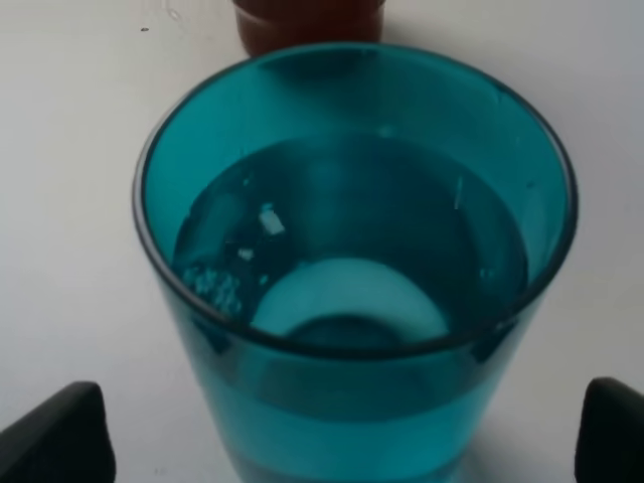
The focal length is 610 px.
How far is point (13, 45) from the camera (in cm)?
29.0
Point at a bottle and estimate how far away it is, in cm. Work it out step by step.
Location: (272, 25)
Endpoints: (238, 28), (381, 28)
Span in pixels = 381 − 238 = 143 px
Real span ≈ 6.5 cm
Depth = focal length × real span ÷ span in pixels = 610 × 6.5 ÷ 143 = 27.7 cm
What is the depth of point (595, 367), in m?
0.185
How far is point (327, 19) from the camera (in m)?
0.257
